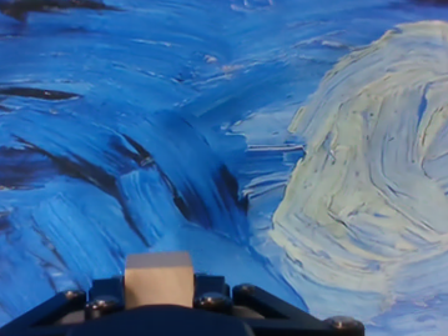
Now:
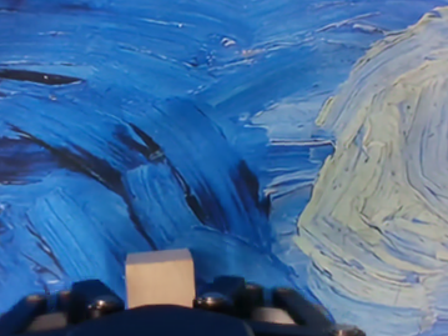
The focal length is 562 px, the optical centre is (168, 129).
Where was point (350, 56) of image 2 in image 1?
[319, 70]
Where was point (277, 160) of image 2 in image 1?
[254, 164]
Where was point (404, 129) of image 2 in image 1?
[368, 134]
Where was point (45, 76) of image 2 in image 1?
[46, 93]
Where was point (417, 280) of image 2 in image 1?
[378, 267]
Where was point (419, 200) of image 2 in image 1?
[380, 197]
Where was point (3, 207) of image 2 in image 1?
[10, 210]
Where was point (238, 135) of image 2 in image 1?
[220, 142]
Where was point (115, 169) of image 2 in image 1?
[110, 174]
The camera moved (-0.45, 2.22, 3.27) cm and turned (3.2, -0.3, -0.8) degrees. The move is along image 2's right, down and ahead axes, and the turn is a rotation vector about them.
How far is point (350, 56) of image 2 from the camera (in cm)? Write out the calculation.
In image 1: (319, 70)
Lens distortion: small
Without the rotation = (319, 70) rotated by (-3.2, 0.3, 0.8) degrees = (322, 104)
Disparity in y = 104 - 56 = 48 px
Pixels from centre = 104 - 129 = -25 px
Depth = (focal length × move down - pixels from centre × move ahead) / disparity = (562 × 2.22 - (-25) × 3.27) / 48 = (1247.64 - (-81.75)) / 48 = 1329.39 / 48 = 27.7 cm
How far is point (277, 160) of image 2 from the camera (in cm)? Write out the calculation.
In image 1: (254, 164)
Lens distortion: small
Without the rotation = (254, 164) rotated by (-3.2, 0.3, 0.8) degrees = (257, 197)
Disparity in y = 197 - 160 = 37 px
Pixels from centre = 197 - 129 = 68 px
Depth = (focal length × move down - pixels from centre × move ahead) / disparity = (562 × 2.22 - 68 × 3.27) / 37 = (1247.64 - 222.36) / 37 = 1025.28 / 37 = 27.7 cm
